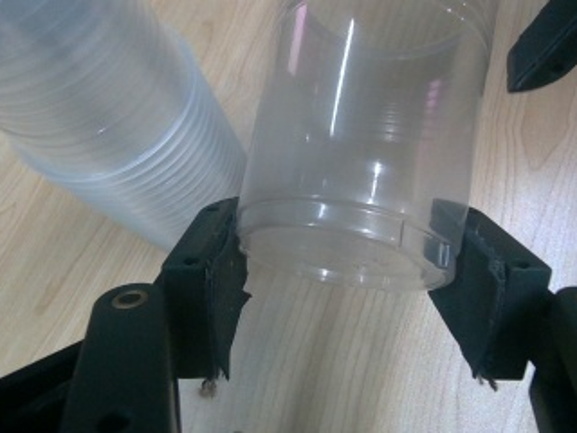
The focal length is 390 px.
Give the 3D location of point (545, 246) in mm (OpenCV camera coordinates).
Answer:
(122, 14, 181)

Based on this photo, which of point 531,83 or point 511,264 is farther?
point 531,83

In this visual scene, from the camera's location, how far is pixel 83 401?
5.1 centimetres

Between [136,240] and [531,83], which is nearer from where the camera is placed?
[531,83]

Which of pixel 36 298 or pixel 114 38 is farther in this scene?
pixel 36 298

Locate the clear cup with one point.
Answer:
[361, 154]

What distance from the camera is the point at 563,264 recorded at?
0.580ft

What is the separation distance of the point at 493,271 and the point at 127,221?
0.449ft

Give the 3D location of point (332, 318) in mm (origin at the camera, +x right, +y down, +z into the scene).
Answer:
(21, 49, 187)

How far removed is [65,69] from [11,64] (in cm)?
1.1

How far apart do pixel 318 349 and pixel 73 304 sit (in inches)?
5.30

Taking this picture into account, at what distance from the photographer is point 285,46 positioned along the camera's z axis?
87 millimetres

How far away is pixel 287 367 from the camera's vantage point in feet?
0.60

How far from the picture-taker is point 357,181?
0.08m

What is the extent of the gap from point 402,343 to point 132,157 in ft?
0.45

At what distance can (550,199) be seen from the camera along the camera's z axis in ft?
0.62

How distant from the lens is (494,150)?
0.669 feet

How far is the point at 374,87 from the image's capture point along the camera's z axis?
7.9 centimetres
